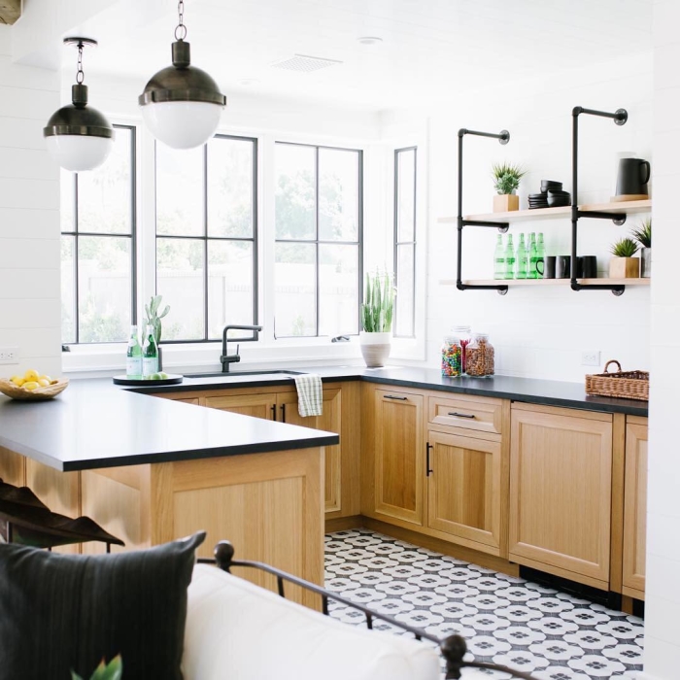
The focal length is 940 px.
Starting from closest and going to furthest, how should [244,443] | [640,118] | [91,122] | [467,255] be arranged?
1. [244,443]
2. [91,122]
3. [640,118]
4. [467,255]

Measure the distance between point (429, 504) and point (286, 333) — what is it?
5.28ft

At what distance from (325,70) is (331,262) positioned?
150 centimetres

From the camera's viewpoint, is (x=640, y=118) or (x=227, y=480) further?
(x=640, y=118)

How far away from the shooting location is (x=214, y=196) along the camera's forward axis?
5684mm

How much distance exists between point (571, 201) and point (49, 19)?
8.65 ft

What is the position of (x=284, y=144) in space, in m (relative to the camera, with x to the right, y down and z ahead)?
(-0.35, -1.24, 5.96)

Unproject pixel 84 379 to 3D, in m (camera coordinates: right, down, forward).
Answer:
(-1.38, 0.21, 5.08)

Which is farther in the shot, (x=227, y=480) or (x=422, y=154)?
(x=422, y=154)

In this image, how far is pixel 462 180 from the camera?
5559 millimetres

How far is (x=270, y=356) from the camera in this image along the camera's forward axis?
5.79 meters

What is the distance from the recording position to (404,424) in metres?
5.12

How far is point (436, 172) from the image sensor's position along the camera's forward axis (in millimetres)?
5738

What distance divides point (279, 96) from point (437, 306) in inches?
63.0

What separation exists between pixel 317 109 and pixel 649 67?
2166 mm

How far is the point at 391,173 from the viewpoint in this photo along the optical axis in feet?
20.2

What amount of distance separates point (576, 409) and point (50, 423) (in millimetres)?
2230

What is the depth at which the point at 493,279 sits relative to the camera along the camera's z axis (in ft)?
17.2

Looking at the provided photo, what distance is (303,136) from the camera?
598 cm

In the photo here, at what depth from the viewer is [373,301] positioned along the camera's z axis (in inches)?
230

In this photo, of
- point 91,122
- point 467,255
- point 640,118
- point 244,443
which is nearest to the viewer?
point 244,443

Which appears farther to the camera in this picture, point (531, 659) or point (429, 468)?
point (429, 468)

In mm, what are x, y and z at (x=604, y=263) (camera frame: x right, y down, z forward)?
(1325, -382, 4719)
